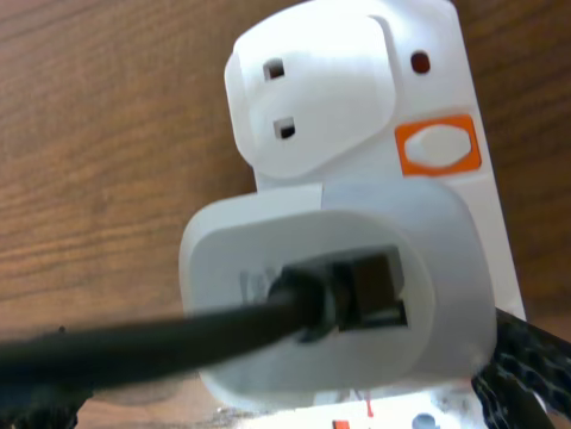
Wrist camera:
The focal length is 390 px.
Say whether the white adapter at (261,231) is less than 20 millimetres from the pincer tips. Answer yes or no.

no

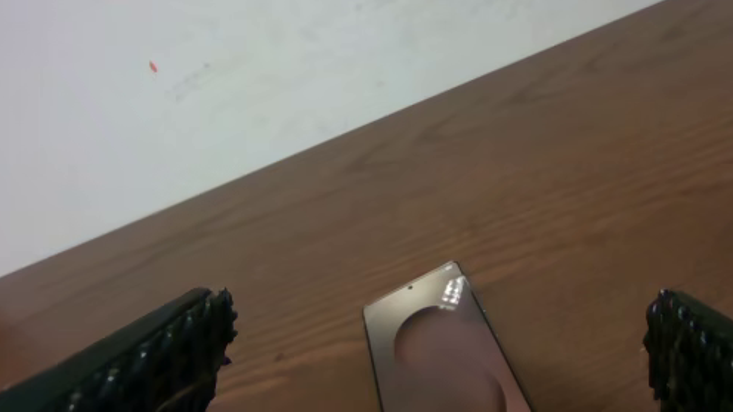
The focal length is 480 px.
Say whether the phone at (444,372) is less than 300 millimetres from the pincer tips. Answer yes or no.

yes

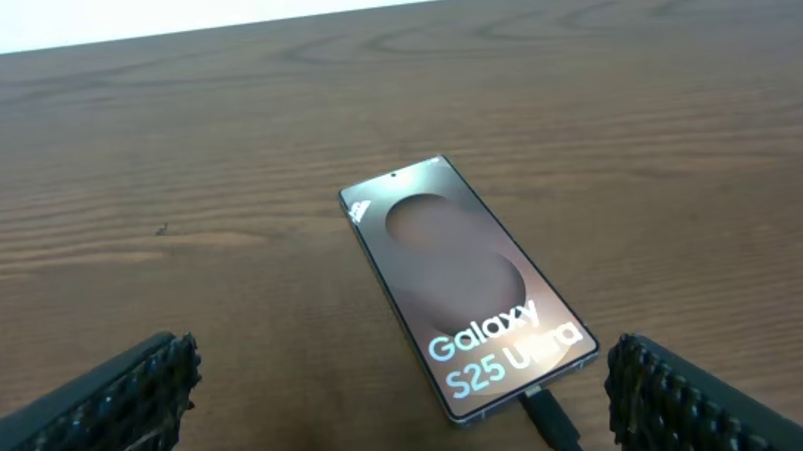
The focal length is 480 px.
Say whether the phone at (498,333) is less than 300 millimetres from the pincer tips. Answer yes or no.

yes

